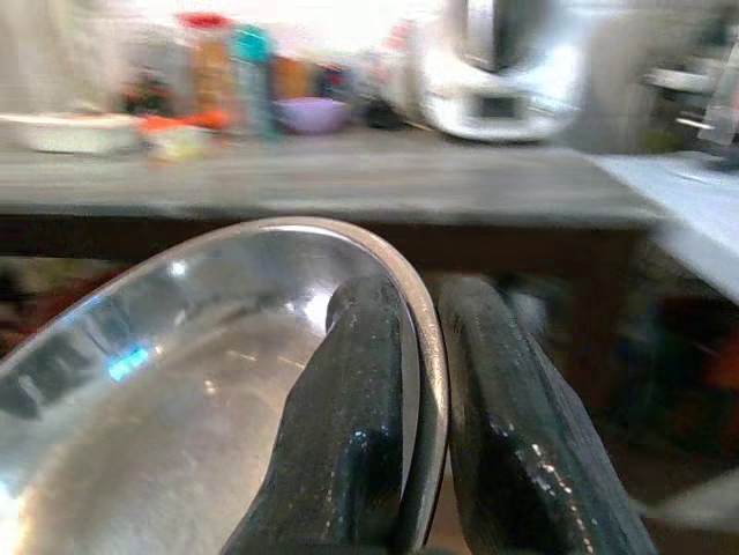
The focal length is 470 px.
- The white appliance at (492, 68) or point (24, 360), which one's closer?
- point (24, 360)
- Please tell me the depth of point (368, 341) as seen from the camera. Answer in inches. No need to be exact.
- 3 in
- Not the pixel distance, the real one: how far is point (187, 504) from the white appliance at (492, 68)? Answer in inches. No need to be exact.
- 36 in
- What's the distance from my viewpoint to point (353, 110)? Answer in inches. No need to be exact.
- 44 in
